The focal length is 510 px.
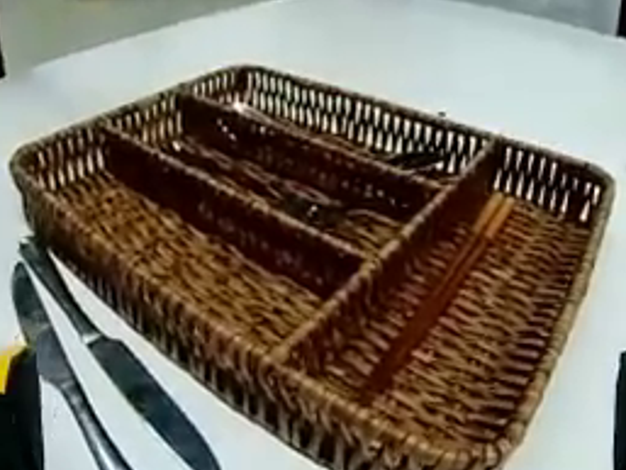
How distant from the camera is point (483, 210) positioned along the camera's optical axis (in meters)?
0.343

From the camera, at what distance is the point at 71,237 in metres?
0.274

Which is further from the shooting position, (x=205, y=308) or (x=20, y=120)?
(x=20, y=120)

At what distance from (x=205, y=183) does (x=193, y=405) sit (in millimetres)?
137

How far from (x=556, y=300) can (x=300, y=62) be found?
464 millimetres

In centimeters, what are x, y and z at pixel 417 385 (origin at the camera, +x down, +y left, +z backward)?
(7.5, -5.0, -24.1)

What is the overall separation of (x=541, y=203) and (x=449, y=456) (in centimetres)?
24.8

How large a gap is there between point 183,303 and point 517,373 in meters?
0.165

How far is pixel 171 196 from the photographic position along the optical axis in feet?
1.128

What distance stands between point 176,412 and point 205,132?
0.856 feet

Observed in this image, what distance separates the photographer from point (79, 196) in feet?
1.190

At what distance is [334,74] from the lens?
59.9 cm

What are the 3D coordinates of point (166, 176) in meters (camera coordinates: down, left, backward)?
(-0.038, 0.098, -0.338)

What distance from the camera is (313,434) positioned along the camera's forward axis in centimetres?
20.3

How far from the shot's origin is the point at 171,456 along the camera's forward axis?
0.692 ft

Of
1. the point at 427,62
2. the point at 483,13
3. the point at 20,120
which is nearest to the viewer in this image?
the point at 20,120

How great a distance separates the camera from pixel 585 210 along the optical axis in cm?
33.2

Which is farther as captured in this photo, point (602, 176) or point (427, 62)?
point (427, 62)

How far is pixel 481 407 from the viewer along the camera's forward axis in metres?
0.228

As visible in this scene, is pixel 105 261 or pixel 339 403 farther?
pixel 105 261

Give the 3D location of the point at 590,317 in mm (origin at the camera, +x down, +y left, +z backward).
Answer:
(56, -164, -276)

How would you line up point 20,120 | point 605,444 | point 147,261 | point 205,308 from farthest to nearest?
point 20,120
point 147,261
point 205,308
point 605,444

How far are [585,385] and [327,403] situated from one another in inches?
5.80
